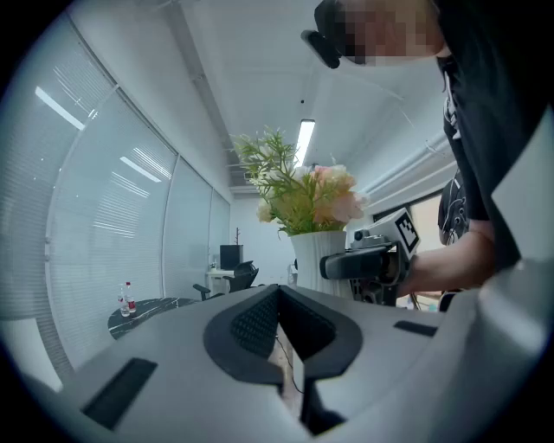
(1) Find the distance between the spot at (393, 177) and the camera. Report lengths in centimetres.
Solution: 146.1cm
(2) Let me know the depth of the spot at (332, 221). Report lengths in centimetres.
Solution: 13.5cm
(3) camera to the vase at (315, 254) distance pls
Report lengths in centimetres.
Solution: 14.2cm
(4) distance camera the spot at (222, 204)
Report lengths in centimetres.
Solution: 302.1cm
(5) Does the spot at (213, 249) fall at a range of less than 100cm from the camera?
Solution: No
